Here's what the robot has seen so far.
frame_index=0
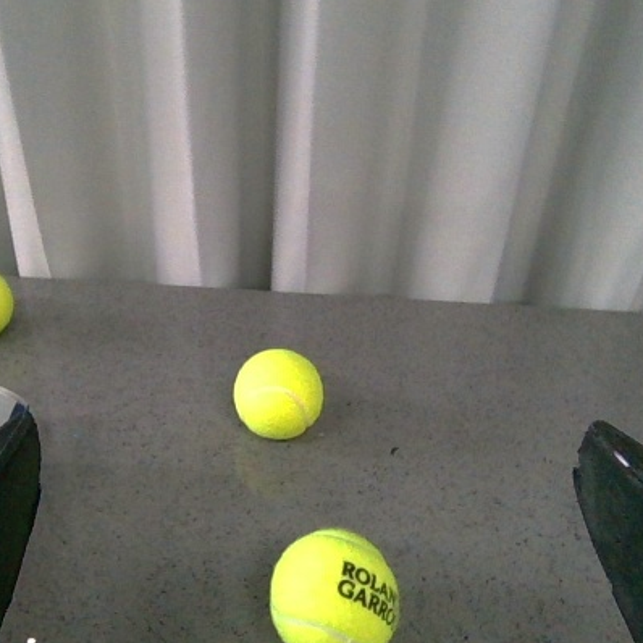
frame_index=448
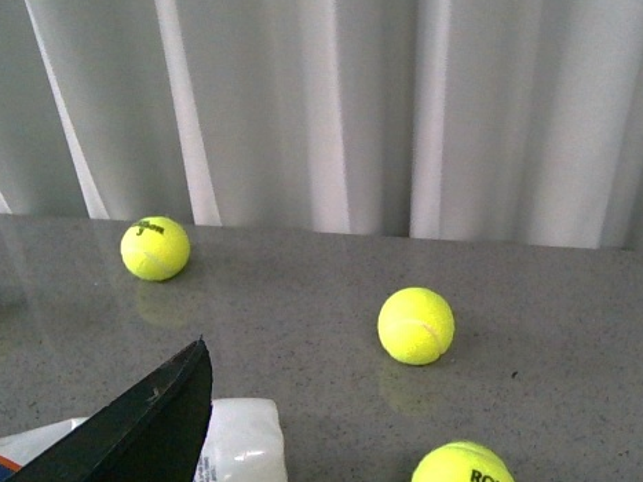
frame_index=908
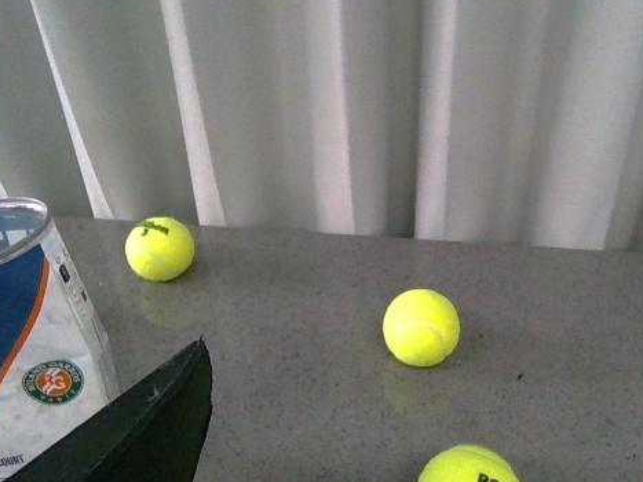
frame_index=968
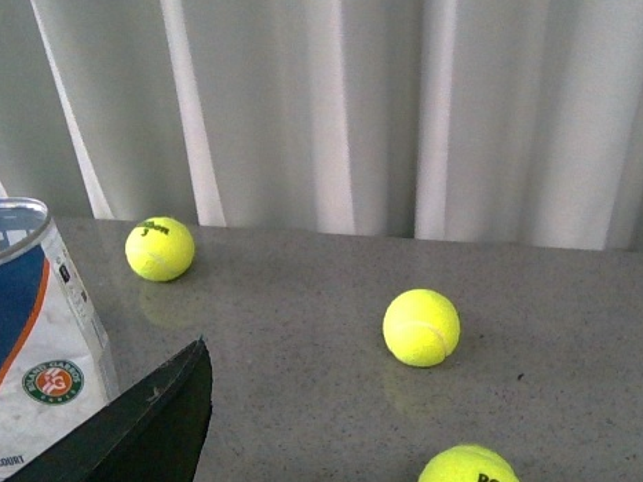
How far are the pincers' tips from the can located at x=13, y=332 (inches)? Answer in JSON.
{"estimate_in": 9.7}

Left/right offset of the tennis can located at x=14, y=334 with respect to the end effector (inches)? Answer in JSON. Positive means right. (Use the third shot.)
{"right_in": -7.3}

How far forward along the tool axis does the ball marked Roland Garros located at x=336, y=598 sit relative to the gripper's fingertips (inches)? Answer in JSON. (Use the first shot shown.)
{"estimate_in": 4.5}

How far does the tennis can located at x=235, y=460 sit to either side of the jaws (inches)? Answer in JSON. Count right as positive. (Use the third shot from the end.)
{"right_in": -4.0}

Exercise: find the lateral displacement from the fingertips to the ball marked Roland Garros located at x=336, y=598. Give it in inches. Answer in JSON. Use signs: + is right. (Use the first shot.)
{"right_in": 1.4}

